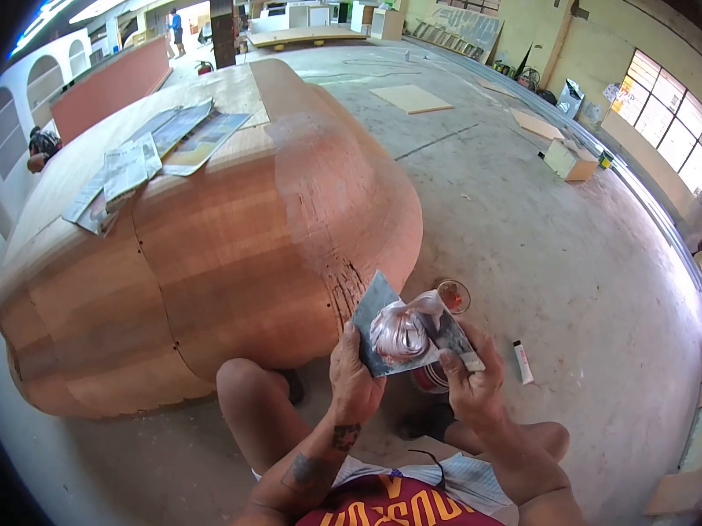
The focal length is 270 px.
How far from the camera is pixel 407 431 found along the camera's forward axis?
0.697m

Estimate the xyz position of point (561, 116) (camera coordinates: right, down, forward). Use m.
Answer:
(2.528, -1.809, 2.179)

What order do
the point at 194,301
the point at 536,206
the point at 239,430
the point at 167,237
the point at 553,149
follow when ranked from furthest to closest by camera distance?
the point at 553,149
the point at 536,206
the point at 194,301
the point at 167,237
the point at 239,430

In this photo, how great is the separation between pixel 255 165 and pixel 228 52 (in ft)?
6.543

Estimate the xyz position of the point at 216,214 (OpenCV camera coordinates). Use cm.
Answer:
(-26.5, -9.3, 47.7)

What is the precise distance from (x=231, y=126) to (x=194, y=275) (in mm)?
360

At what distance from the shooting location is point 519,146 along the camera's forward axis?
1.659 m

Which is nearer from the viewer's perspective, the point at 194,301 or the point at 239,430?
the point at 239,430

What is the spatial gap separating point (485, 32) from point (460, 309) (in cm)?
469.8

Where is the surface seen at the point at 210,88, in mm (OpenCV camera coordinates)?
(-529, -626, 733)

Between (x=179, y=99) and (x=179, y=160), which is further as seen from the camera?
(x=179, y=99)

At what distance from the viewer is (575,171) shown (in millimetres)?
1451

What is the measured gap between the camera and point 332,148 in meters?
0.549

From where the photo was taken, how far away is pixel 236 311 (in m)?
0.524

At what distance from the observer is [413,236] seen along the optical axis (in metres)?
0.696

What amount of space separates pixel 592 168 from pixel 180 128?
9.246 feet

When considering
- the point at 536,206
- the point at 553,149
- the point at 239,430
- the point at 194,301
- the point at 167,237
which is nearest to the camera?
the point at 239,430

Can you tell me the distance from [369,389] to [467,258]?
0.934m

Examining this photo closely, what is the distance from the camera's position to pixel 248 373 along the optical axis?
0.368 metres

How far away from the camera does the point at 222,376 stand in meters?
0.367

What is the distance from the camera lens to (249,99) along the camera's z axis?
64.5cm

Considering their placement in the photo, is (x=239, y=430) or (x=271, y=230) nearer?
(x=239, y=430)

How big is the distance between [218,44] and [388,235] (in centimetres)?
221.7
